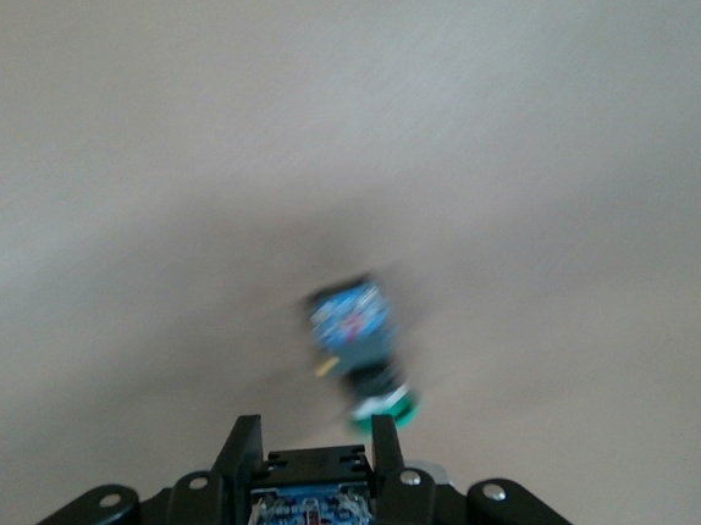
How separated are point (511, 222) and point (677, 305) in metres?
0.111

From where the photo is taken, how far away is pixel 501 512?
100 millimetres

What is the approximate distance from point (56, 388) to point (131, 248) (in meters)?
0.095

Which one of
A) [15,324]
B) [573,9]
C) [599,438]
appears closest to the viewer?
[573,9]

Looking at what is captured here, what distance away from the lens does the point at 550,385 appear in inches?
10.84

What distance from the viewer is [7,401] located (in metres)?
0.265

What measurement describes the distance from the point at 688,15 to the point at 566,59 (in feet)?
0.207

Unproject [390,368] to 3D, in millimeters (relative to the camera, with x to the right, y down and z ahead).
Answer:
(21, 56, 249)

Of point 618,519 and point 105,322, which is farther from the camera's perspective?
point 618,519

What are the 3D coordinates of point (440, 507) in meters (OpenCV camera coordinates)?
(0.021, 0.058, 0.111)

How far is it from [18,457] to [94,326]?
3.80 inches

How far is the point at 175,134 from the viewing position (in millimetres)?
239

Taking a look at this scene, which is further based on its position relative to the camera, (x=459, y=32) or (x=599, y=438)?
(x=599, y=438)

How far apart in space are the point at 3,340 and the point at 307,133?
203 mm

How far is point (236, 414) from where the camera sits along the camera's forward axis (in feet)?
0.892

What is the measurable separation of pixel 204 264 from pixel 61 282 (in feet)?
0.257

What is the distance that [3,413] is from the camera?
0.266 m

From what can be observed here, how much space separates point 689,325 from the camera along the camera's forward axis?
0.890 feet

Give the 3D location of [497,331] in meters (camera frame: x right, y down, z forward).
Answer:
(0.083, 0.039, 0.267)

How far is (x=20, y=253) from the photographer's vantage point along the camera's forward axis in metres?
0.248

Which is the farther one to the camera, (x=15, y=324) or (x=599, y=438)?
(x=599, y=438)

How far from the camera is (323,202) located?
24.9 centimetres

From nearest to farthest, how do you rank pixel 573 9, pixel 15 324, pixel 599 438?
pixel 573 9, pixel 15 324, pixel 599 438
